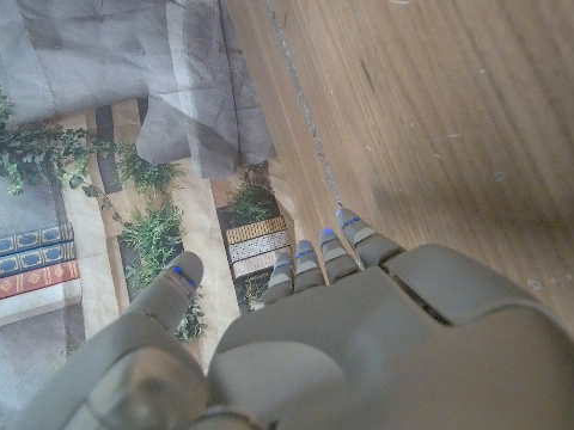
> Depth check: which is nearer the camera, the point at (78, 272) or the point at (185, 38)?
The point at (78, 272).
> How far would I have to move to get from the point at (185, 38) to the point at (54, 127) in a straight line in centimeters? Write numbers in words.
Thirty-one centimetres.
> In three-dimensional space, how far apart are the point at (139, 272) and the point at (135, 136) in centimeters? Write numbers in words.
Twenty-five centimetres.
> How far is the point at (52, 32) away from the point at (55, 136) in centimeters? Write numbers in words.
Twenty-one centimetres.
